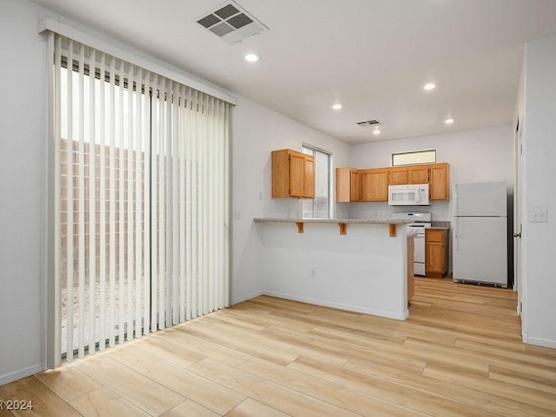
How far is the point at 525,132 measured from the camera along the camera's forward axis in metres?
2.81

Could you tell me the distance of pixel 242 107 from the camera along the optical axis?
4.33 metres

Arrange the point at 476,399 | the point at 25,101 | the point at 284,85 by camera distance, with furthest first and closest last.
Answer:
the point at 284,85
the point at 25,101
the point at 476,399

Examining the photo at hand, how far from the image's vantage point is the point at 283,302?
13.8 feet

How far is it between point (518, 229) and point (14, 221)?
4.82 meters

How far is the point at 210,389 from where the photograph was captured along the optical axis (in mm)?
2162

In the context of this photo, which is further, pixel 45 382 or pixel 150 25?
pixel 150 25

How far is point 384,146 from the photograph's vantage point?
699 centimetres

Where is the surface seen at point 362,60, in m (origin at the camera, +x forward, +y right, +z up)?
(3.23, 0.85, 1.50)

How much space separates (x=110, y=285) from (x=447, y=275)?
5.57 m

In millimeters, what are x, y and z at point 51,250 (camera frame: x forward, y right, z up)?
(2440, -1667, -310)

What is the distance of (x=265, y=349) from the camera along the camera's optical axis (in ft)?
9.09

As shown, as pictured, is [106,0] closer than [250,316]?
Yes

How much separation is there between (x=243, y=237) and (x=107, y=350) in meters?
1.99

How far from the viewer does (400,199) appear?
638cm

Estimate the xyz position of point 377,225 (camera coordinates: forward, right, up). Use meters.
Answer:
(3.62, 1.14, -0.19)

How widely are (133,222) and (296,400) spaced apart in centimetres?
205

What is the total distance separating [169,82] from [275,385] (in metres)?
2.95

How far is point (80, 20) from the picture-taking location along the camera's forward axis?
2654 millimetres

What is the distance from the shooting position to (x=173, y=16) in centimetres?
256

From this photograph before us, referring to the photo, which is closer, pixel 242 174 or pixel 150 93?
pixel 150 93

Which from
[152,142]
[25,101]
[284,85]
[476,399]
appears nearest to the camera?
[476,399]

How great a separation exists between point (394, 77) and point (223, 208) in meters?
2.52
